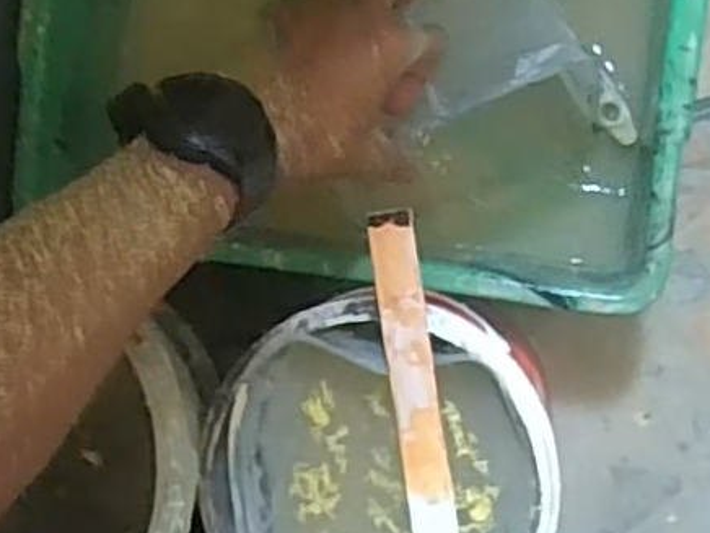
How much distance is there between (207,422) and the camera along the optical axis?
1.851ft

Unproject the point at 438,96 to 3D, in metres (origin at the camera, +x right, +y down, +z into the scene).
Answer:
(0.046, -0.091, 0.555)

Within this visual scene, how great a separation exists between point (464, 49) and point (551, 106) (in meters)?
0.13

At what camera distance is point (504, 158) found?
0.69m

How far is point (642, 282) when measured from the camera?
56.9 cm

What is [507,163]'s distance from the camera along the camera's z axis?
0.69 m

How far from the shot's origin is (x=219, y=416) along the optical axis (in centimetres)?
55.8

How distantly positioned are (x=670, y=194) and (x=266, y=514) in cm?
28.0

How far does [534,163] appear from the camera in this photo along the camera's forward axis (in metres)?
0.68

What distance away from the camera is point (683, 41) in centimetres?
55.5

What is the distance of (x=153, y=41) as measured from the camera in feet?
2.38

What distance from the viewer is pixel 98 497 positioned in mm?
646

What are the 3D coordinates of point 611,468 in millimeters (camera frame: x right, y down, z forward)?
(175, 137, 700)

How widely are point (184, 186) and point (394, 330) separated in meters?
0.15

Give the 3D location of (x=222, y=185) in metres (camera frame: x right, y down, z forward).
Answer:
(-0.052, -0.033, 0.418)
